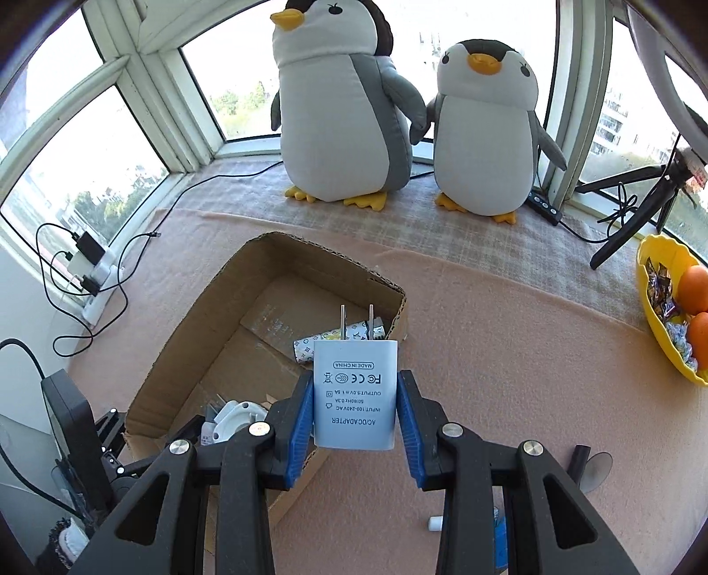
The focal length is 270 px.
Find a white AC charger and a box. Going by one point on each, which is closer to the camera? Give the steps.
White AC charger: at (354, 389), depth ≈ 10.6 cm
Box: at (186, 319), depth ≈ 22.1 cm
Comparison: 10.6 < 22.1
Answer: white AC charger
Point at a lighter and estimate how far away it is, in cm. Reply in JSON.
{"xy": [305, 349], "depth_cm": 23.3}
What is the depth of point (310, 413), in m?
0.099
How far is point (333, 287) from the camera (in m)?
0.265
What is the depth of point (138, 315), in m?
0.326
